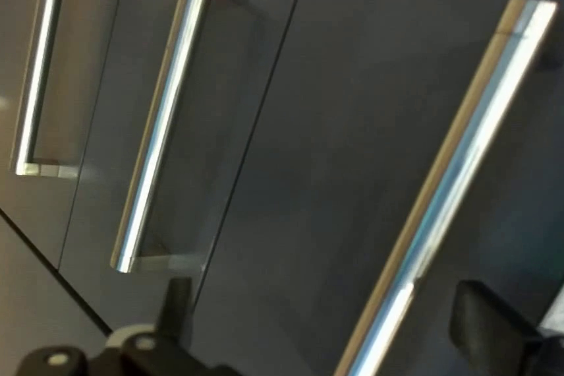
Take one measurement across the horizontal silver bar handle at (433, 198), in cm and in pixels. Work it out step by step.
Actual size ≈ 1.3 cm
Edge pixels: (420, 192), (457, 210)
Size in the image = √((457 - 420)² + (210 - 192)²) = 41 px
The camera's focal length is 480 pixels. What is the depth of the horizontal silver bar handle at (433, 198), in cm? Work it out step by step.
Distance from the camera = focal length × actual size / size in the image = 480 × 1.3 / 41 = 15.2 cm
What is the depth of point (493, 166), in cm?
17.5
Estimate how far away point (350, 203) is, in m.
0.22
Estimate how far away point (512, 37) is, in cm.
14.4
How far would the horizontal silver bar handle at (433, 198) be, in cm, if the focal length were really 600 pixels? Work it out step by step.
Distance from the camera = focal length × actual size / size in the image = 600 × 1.3 / 41 = 19.0 cm
